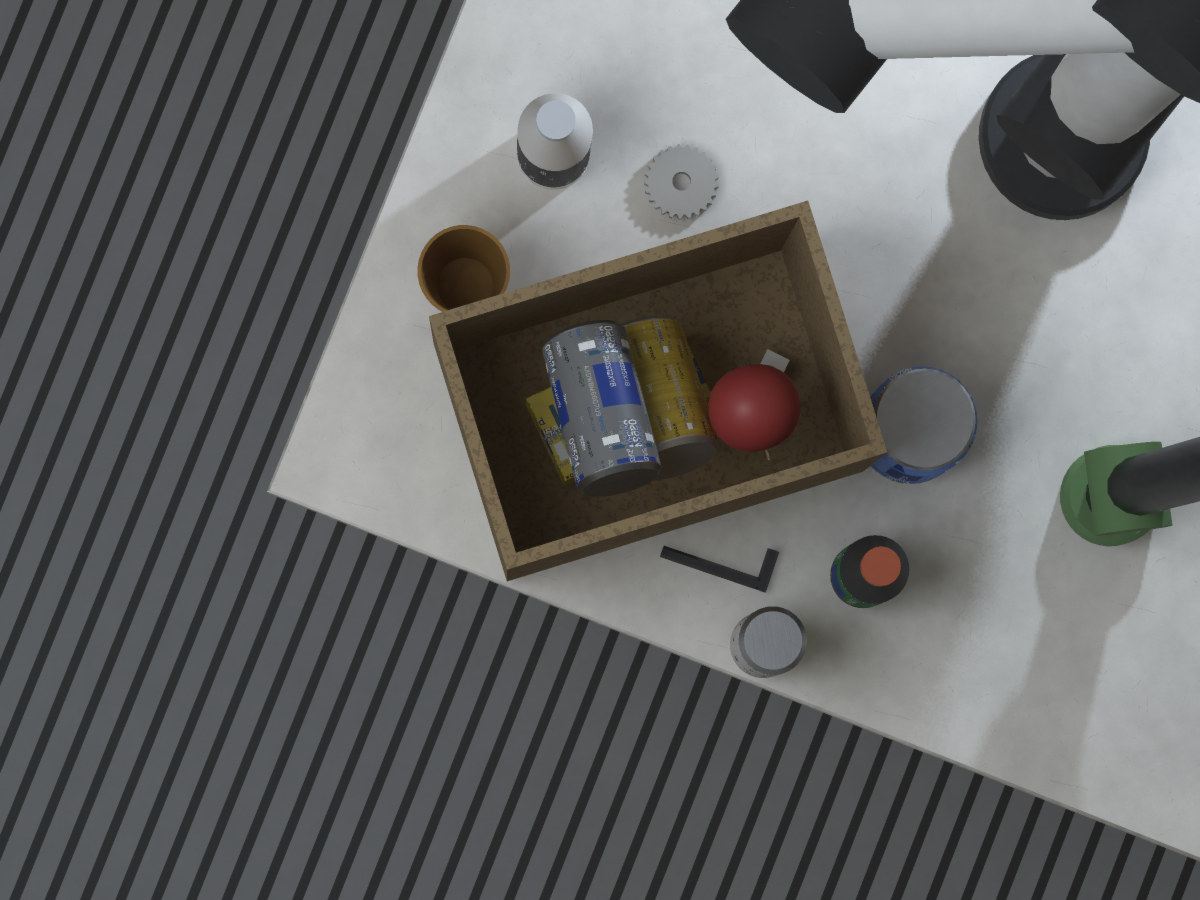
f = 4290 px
[request] distance camera the hex key @ (724,570)
Report lengths in centimetres. Leave out the unit.
[reply] 343
[request] In this picture, how far from the camera is the can @ (601,408), in centimetres? Leave out the unit.
[reply] 323
[request] Going by depth from the camera, is the jar @ (923,424) the nearer one relative to point (1183,894)?
[reply] Yep.
[request] Answer this for the image: point (880,445) closer to the camera than point (32,573)?
[reply] Yep.
